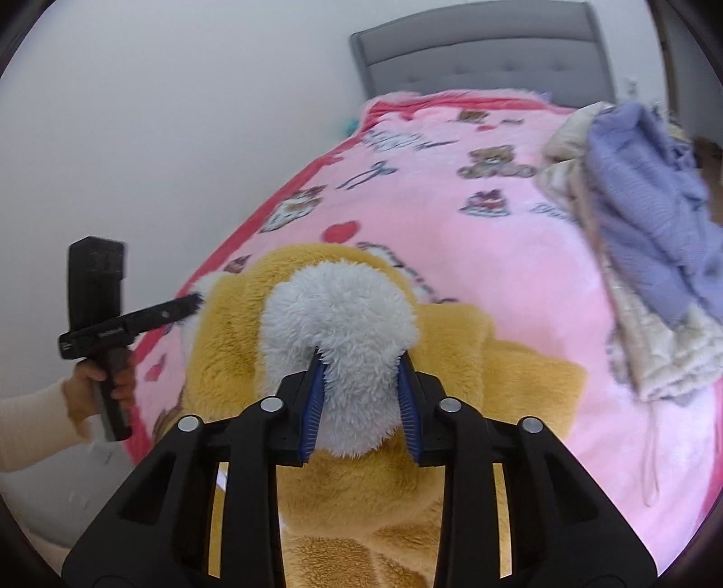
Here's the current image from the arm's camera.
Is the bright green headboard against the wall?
The headboard is by the wall, but it is grey, not bright green.
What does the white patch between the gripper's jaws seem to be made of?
Fluffy, fleece-like fabric
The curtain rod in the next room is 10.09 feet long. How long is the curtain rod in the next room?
The curtain rod is 10.09 feet long.
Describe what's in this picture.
A black gripper reaches toward a fluffy yellow and white garment on a bed with a pink printed blanket, while a hand at the left holds another black gripper and more clothes lie at the right.
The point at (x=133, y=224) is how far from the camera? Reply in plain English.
It's about 674 mm away.
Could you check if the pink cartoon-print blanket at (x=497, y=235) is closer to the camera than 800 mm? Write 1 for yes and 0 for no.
1
